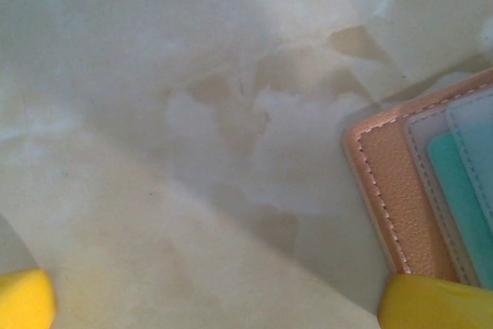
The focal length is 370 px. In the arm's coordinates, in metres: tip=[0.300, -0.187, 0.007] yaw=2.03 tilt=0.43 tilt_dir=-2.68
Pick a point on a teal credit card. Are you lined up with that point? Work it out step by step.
Teal credit card: pixel (483, 253)
Spot straight below the gripper: (221, 288)
Error right in the image ~ 0.060 m
Error up in the image ~ 0.013 m
Image right, in the arm's axes = (cos(yaw), sin(yaw)) = (cos(2.03), sin(2.03)) = (-0.443, 0.896)
Image up, in the arm's axes = (-sin(yaw), cos(yaw)) = (-0.896, -0.443)
Move = error right * image right + error up * image up = 0.060 * (-0.443, 0.896) + 0.013 * (-0.896, -0.443) = (-0.038, 0.048) m
Goal = tip + move = (0.300, -0.187) + (-0.038, 0.048) = (0.262, -0.139) m
Distance to move = sqrt((-0.038)**2 + 0.048**2) = 0.061 m
Lined up (within 0.02 m)? 0.061 >= 0.02, so no
